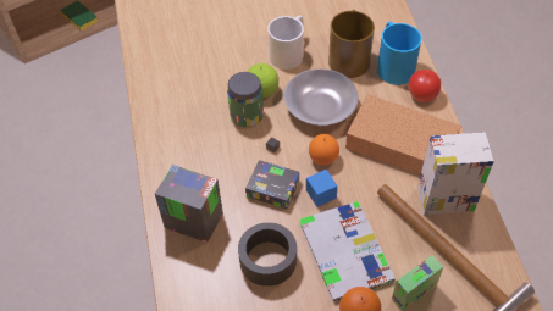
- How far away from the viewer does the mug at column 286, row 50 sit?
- 1.54 meters.
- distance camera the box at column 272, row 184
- 1.37 meters.
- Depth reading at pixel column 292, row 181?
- 1.37 meters.
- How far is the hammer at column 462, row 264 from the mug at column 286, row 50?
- 0.58 meters.
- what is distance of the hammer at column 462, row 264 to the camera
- 1.26 meters.
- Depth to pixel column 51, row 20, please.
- 2.62 meters.
